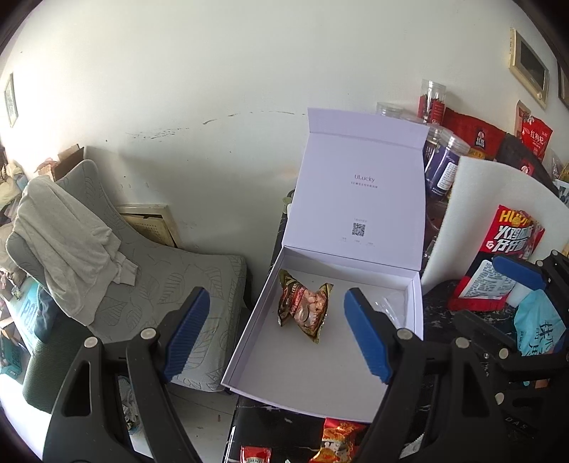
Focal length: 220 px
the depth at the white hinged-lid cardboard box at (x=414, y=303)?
roughly 10.3 inches

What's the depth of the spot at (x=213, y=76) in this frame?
roughly 16.0 inches

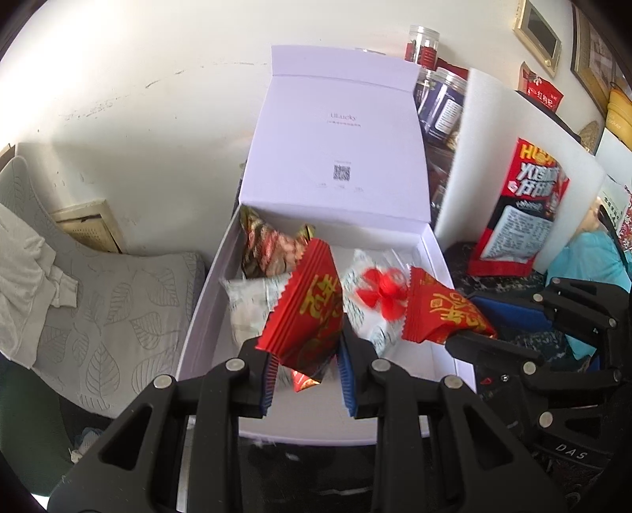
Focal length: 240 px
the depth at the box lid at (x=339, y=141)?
roughly 10.8 inches

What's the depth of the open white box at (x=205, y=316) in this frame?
roughly 7.1 inches

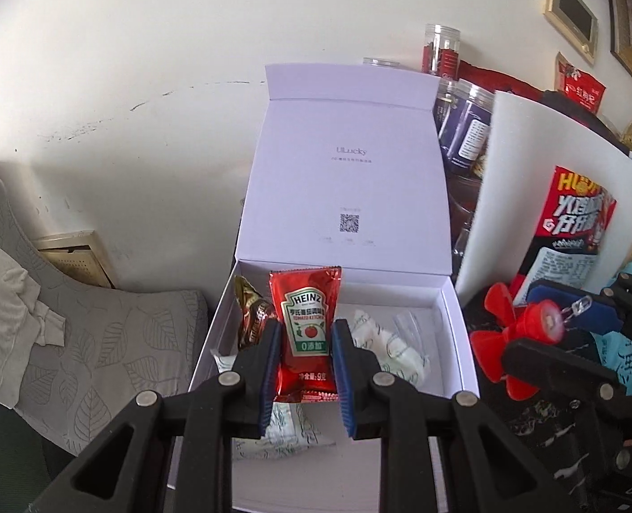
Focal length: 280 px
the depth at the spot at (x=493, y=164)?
roughly 6.8 inches

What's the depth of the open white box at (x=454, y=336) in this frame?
roughly 9.0 inches

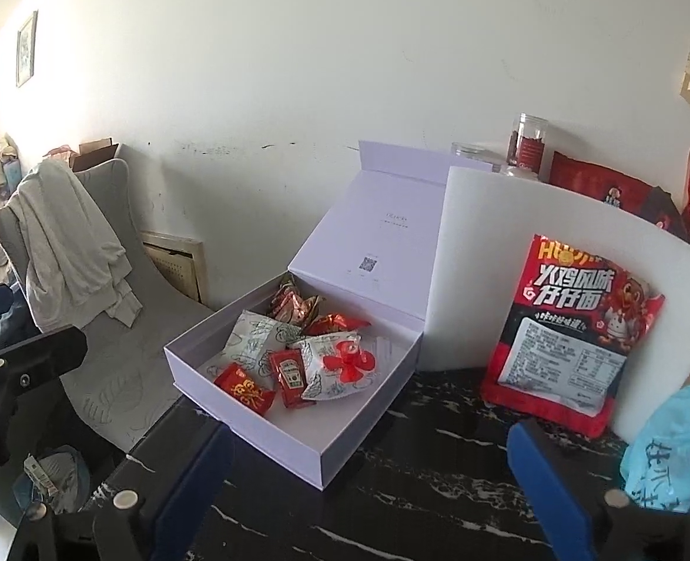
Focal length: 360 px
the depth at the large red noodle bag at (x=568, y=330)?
roughly 12.5 inches

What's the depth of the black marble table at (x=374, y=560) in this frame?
roughly 8.9 inches

